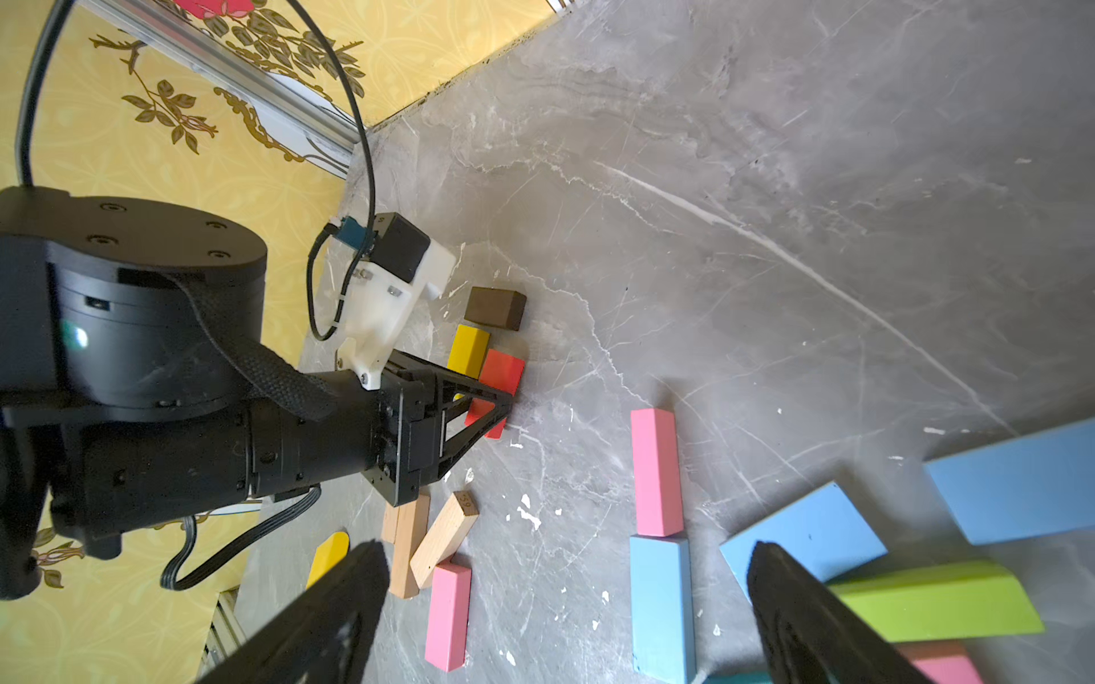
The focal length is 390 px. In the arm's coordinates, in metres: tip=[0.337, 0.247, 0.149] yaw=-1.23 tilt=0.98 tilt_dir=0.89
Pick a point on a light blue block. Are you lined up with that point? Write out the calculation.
Light blue block: pixel (663, 632)
Spot straight below the gripper: (725, 523)
Gap right in the image ≈ -0.032 m
Gap up in the image ≈ -0.048 m
Image right, in the arm's axes = (cos(yaw), sin(yaw)) = (cos(-1.23), sin(-1.23)) = (0.334, -0.942)
Image up, in the arm's axes = (-sin(yaw), cos(yaw)) = (0.942, 0.334)
Move = gap right × image right + gap up × image up = -0.032 × (0.334, -0.942) + (-0.048) × (0.942, 0.334) = (-0.056, 0.014) m
Target = tip + move = (0.337, 0.247) + (-0.056, 0.014) = (0.281, 0.261) m
Length of the move = √((-0.056)² + 0.014²) = 0.058 m
Lined up (within 0.02 m)? 0.058 ≥ 0.02, so no
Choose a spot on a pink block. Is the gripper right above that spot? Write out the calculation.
Pink block: pixel (659, 511)
Spot straight below the gripper: (725, 523)
Gap right in the image ≈ -0.023 m
Gap up in the image ≈ 0.006 m
Image right, in the arm's axes = (cos(yaw), sin(yaw)) = (cos(-1.23), sin(-1.23)) = (0.334, -0.942)
Image up, in the arm's axes = (-sin(yaw), cos(yaw)) = (0.942, 0.334)
Move = gap right × image right + gap up × image up = -0.023 × (0.334, -0.942) + 0.006 × (0.942, 0.334) = (-0.002, 0.024) m
Target = tip + move = (0.337, 0.247) + (-0.002, 0.024) = (0.335, 0.271) m
Length of the move = √((-0.002)² + 0.024²) = 0.024 m
Lined up (within 0.02 m)? 0.024 ≥ 0.02, so no
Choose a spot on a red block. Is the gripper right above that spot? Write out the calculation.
Red block: pixel (503, 369)
Spot straight below the gripper: (725, 523)
Gap right in the image ≈ -0.149 m
Gap up in the image ≈ 0.096 m
Image right, in the arm's axes = (cos(yaw), sin(yaw)) = (cos(-1.23), sin(-1.23)) = (0.334, -0.942)
Image up, in the arm's axes = (-sin(yaw), cos(yaw)) = (0.942, 0.334)
Move = gap right × image right + gap up × image up = -0.149 × (0.334, -0.942) + 0.096 × (0.942, 0.334) = (0.041, 0.172) m
Target = tip + move = (0.337, 0.247) + (0.041, 0.172) = (0.378, 0.419) m
Length of the move = √(0.041² + 0.172²) = 0.177 m
Lined up (within 0.02 m)? 0.177 ≥ 0.02, so no
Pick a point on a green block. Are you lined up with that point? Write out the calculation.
Green block: pixel (960, 599)
Spot straight below the gripper: (725, 523)
Gap right in the image ≈ 0.081 m
Gap up in the image ≈ -0.016 m
Image right, in the arm's axes = (cos(yaw), sin(yaw)) = (cos(-1.23), sin(-1.23)) = (0.334, -0.942)
Image up, in the arm's axes = (-sin(yaw), cos(yaw)) = (0.942, 0.334)
Move = gap right × image right + gap up × image up = 0.081 × (0.334, -0.942) + (-0.016) × (0.942, 0.334) = (0.012, -0.082) m
Target = tip + move = (0.337, 0.247) + (0.012, -0.082) = (0.349, 0.165) m
Length of the move = √(0.012² + (-0.082)²) = 0.083 m
Lined up (within 0.02 m)? 0.083 ≥ 0.02, so no
